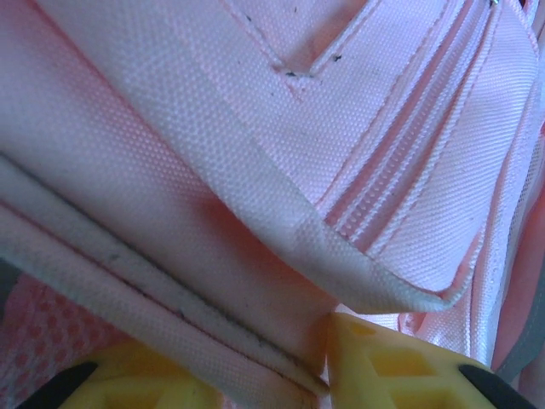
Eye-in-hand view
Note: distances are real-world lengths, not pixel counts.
Based on this photo, what's the distance between pixel <401, 52> and pixel <110, 229>? Answer in a sentence.
The actual distance between pixel <401, 52> and pixel <110, 229> is close to 103 mm.

If I'm looking through this camera, how far away is pixel <65, 249>? Tell me briefly.
Pixel <65, 249> appears at a camera distance of 60 mm.

Compute the depth of pixel <295, 79> in camera coordinates. Tell me briefly.
From the lens, pixel <295, 79> is about 89 mm away.

How far is pixel <202, 152> from where the picture was taken? Tell me briefly.
From the lens, pixel <202, 152> is about 69 mm away.

Let me know the depth of pixel <244, 232>. Tell me briefly.
From the lens, pixel <244, 232> is about 80 mm away.

From the camera, how far is pixel <401, 52>? Tell me briefly.
The distance from the camera to pixel <401, 52> is 110 mm.

Quick one: depth of pixel <427, 137>? Tell me briefly.
The depth of pixel <427, 137> is 107 mm.

Tell me the distance from the camera to pixel <110, 229>. Tell me briefly.
The depth of pixel <110, 229> is 66 mm.

